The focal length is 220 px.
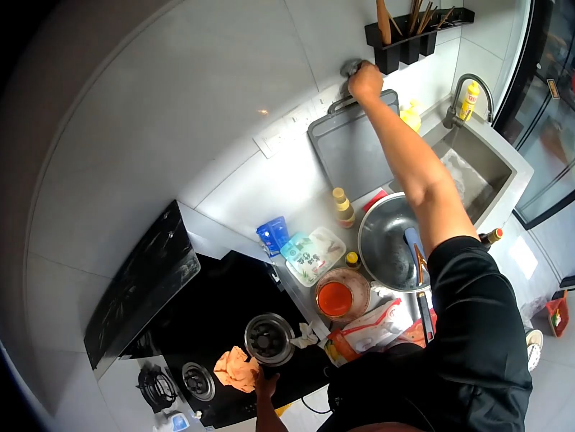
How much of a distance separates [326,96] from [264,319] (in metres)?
0.787

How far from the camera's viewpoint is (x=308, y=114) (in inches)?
20.33

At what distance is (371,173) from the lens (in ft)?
2.474

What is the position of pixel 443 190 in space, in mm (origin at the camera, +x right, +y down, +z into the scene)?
(222, -39, 258)

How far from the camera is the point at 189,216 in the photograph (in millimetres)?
520

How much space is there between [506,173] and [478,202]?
22.2 cm

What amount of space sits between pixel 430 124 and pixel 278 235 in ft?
2.768

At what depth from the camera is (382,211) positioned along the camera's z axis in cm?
74.6

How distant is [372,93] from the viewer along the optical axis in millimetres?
396

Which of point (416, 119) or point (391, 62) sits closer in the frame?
point (391, 62)

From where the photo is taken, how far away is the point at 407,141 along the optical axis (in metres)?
0.319

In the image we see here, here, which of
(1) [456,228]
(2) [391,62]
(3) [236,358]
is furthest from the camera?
(3) [236,358]

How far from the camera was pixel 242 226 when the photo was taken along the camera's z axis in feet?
2.465

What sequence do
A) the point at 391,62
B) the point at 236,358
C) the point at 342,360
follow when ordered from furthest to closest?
the point at 236,358 > the point at 342,360 > the point at 391,62

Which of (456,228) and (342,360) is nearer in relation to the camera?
(456,228)

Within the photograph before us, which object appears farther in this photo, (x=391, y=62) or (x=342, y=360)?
(x=342, y=360)

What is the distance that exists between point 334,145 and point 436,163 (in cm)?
35.5

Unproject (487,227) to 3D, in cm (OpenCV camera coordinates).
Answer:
(144.9, 7.3, 111.7)

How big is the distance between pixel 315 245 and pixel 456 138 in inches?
35.41

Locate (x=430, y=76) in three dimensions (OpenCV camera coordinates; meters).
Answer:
(0.562, -0.589, 0.627)

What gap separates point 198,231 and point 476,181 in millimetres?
1217

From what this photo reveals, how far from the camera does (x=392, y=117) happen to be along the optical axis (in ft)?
1.156

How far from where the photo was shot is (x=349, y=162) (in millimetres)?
653
